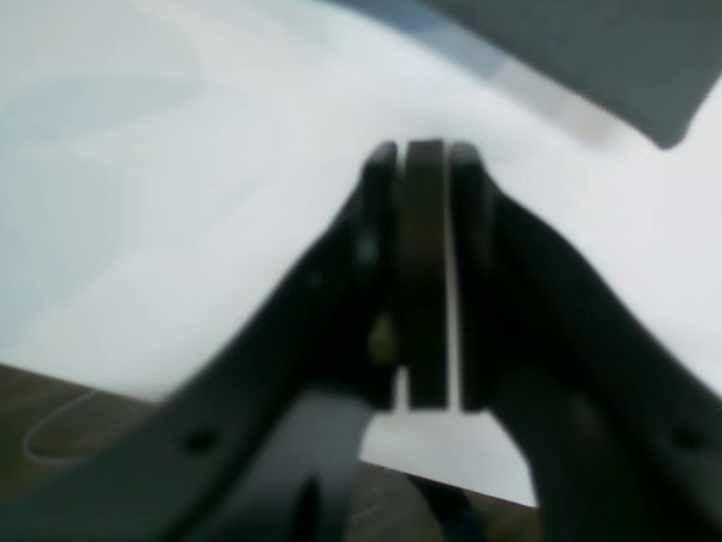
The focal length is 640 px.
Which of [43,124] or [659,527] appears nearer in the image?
[659,527]

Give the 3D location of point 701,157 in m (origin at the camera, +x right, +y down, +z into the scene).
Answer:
(0.111, -0.037, 0.194)

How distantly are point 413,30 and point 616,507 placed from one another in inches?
4.34

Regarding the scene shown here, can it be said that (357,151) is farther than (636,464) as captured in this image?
Yes

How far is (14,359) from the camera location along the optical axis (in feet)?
0.59

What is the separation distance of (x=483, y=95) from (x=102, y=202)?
0.09 meters

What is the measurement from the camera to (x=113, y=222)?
157 millimetres

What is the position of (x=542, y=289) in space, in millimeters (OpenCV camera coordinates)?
(22, 2, 77)

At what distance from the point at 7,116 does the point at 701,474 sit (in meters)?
0.14

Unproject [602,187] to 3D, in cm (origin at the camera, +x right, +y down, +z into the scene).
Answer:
(7.6, -2.6, 19.1)

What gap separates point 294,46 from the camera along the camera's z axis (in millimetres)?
136

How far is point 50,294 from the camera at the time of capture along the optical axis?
0.17m

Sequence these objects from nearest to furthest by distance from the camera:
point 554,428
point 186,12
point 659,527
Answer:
point 659,527 → point 554,428 → point 186,12

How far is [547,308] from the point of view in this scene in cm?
7.4

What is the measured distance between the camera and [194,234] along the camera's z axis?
0.540 feet

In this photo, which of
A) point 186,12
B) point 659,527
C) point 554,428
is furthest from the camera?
point 186,12

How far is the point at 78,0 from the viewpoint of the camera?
0.12 meters

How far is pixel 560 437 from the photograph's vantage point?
7.5cm

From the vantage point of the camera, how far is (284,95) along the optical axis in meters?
0.14

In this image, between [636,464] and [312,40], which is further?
[312,40]

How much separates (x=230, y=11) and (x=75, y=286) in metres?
0.08

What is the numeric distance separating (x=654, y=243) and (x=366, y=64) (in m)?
0.13

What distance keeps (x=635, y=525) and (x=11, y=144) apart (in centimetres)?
13.4
